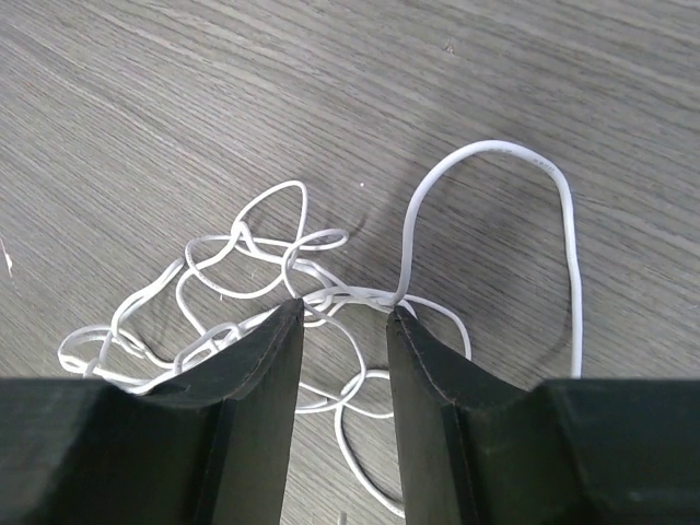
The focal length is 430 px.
Question: Less than 0.06 metres between the lens and pixel 404,190? Return a boolean.
Answer: false

Question: Say how far pixel 597,80 is from pixel 93,112. Give it in meters. Round it.
Answer: I'd say 0.21 metres.

Question: In this picture, how far from the camera is pixel 419,184? Give it in meters. Round it.
Answer: Approximately 0.14 metres.

